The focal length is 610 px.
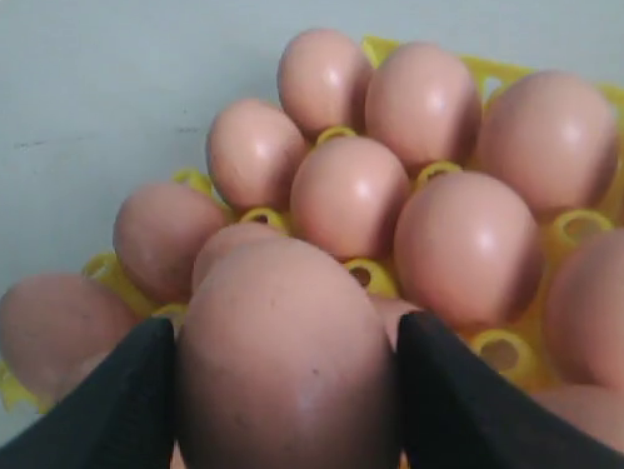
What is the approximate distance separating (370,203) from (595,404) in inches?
3.33

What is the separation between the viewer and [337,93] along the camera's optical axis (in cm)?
24.6

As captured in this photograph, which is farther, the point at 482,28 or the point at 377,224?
the point at 482,28

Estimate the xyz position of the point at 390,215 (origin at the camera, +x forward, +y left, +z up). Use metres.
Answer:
(0.200, -0.025, 0.006)

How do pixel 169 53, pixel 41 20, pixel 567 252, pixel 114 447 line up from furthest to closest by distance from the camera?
1. pixel 41 20
2. pixel 169 53
3. pixel 567 252
4. pixel 114 447

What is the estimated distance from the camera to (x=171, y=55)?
41.8 cm

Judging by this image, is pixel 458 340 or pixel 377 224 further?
pixel 377 224

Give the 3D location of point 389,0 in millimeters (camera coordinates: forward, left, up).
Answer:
(380, -48, 146)

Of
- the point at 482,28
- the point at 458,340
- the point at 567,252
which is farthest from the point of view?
the point at 482,28

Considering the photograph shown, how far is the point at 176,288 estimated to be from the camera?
0.218 metres

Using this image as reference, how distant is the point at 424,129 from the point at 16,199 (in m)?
0.267

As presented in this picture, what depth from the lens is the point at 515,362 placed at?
0.167m

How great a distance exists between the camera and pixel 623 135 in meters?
0.204

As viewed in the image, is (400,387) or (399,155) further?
(399,155)

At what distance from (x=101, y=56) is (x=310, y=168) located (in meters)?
0.309

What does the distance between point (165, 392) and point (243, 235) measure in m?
0.085

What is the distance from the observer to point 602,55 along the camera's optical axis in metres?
0.297

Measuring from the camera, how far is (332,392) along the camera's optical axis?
0.101m

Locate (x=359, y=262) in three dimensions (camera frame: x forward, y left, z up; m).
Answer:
(0.201, -0.015, -0.009)

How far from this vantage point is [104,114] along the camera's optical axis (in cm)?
39.7

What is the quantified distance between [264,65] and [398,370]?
0.296 m

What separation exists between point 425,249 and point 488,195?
0.90 inches

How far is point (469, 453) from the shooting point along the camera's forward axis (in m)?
0.084
